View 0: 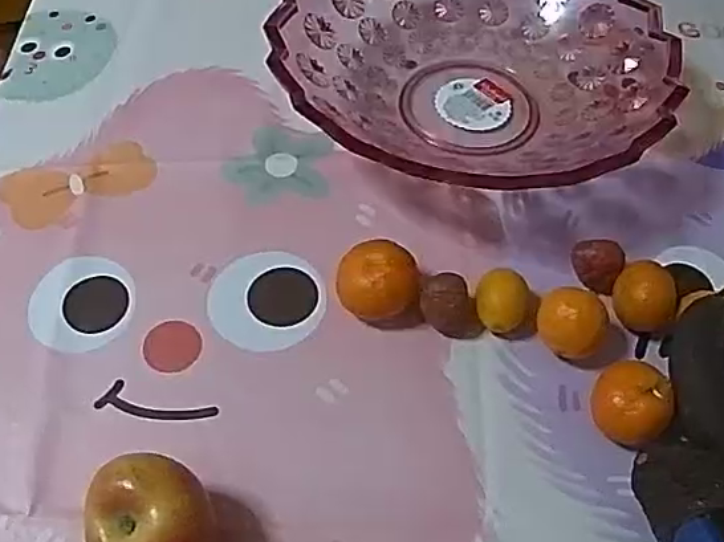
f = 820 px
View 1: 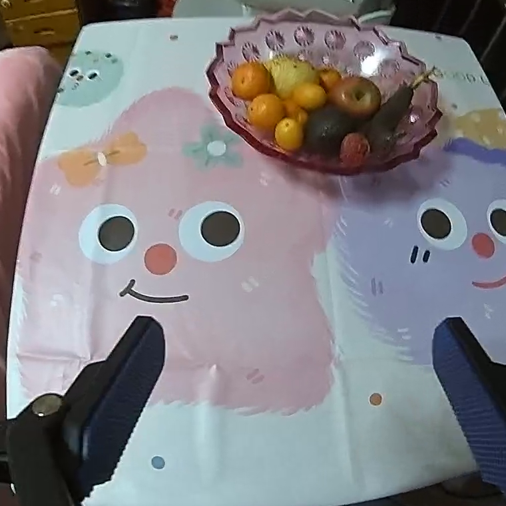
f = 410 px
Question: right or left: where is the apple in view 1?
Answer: Right.

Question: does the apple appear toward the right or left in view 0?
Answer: Left.

